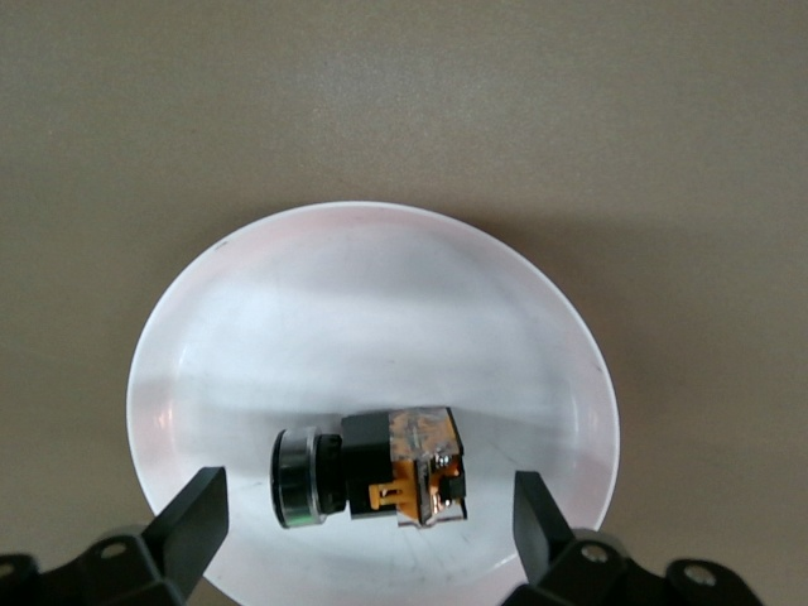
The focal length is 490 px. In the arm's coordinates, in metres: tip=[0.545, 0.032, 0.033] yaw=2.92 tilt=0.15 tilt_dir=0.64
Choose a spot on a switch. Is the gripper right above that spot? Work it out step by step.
Switch: at (366, 479)
Where the gripper would land: (375, 481)
Gap right in the picture ≈ -0.003 m
Gap up in the picture ≈ 0.000 m
Picture right, in the arm's axes = (cos(yaw), sin(yaw)) = (cos(2.92), sin(2.92)) = (-0.976, 0.220)
Picture up, in the arm's axes = (-sin(yaw), cos(yaw)) = (-0.220, -0.976)
Move = gap right · picture right + gap up · picture up = -0.003 · (-0.976, 0.220) + 0.000 · (-0.220, -0.976) = (0.003, -0.001) m
Target = tip + move = (0.545, 0.032) + (0.003, -0.001) = (0.548, 0.031) m
Distance to move = √(0.003² + (-0.001)²) = 0.003 m
Lined up (within 0.02 m)? 0.003 < 0.02, so yes
